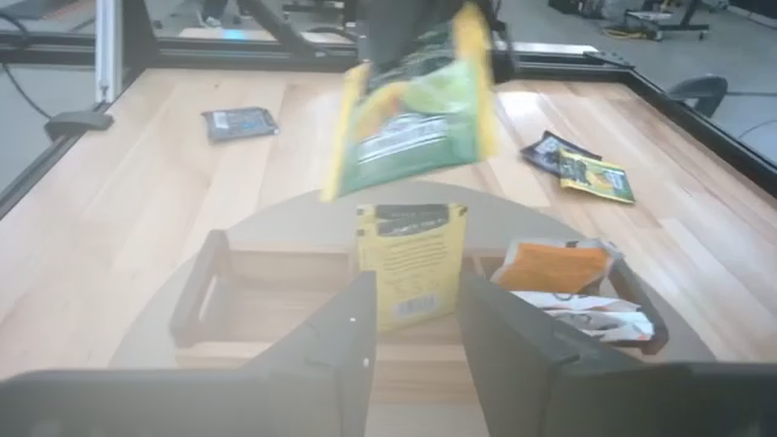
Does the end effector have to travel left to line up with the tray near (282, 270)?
Yes
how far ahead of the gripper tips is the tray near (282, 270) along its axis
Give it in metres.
Looks like 0.129 meters.
